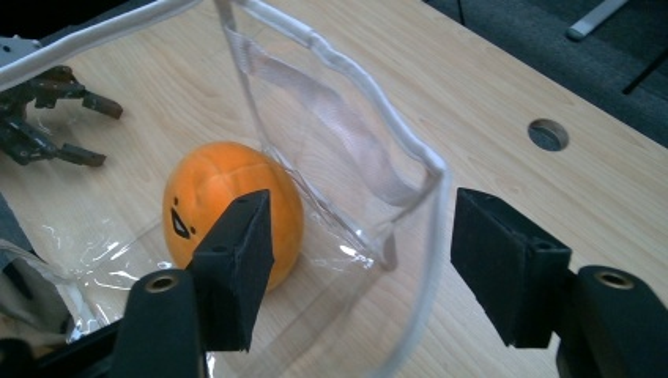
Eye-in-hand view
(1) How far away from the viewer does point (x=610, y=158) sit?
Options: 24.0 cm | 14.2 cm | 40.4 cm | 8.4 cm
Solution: 40.4 cm
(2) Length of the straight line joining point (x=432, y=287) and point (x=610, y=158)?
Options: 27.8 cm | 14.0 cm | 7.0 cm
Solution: 27.8 cm
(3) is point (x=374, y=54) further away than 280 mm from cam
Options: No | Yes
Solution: Yes
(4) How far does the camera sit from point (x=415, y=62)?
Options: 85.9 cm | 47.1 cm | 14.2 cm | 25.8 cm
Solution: 47.1 cm
